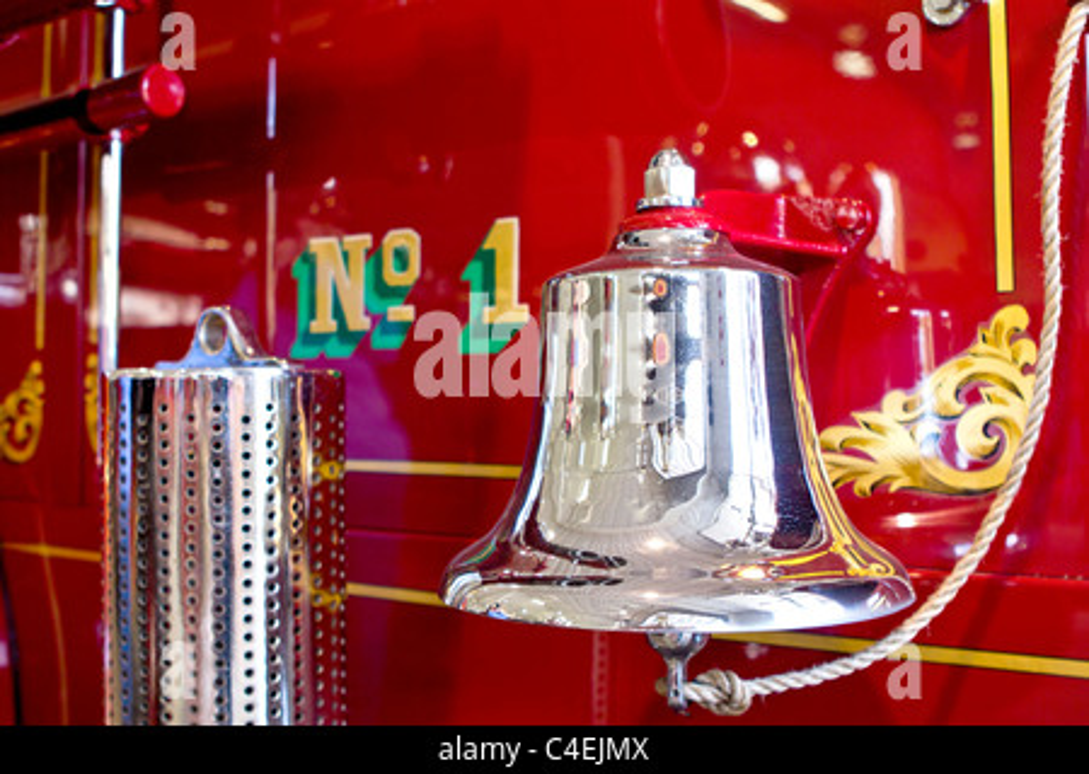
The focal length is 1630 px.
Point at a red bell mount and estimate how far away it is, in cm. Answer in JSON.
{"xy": [775, 226], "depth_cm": 104.1}
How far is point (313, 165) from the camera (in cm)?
133.7
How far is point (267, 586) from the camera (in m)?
1.11
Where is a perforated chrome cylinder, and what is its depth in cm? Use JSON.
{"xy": [226, 540], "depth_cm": 110.9}
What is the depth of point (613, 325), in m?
0.92
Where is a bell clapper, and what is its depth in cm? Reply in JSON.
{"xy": [676, 661], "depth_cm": 96.8}
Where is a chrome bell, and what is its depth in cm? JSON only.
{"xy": [673, 455], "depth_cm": 89.8}
